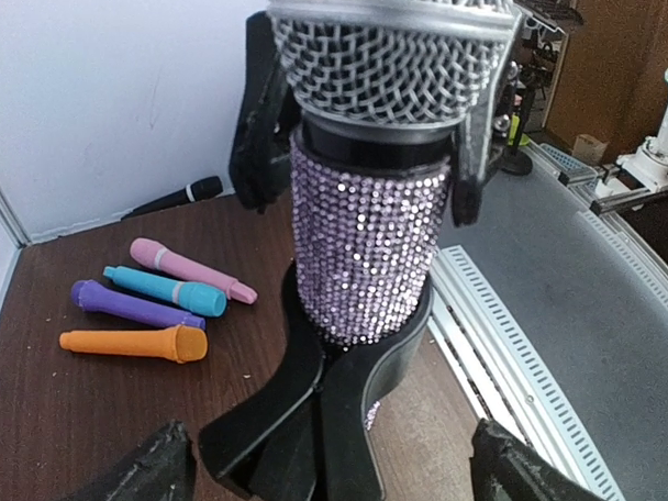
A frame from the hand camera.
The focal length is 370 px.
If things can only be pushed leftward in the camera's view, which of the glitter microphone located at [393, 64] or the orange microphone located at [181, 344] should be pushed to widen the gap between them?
The orange microphone
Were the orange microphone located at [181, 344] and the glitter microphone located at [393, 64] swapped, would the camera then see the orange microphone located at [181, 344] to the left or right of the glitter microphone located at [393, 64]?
Right
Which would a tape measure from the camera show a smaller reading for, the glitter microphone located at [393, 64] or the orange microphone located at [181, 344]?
The glitter microphone
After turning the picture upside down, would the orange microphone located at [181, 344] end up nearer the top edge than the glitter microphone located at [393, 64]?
Yes
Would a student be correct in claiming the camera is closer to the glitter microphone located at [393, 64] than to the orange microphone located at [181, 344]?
Yes
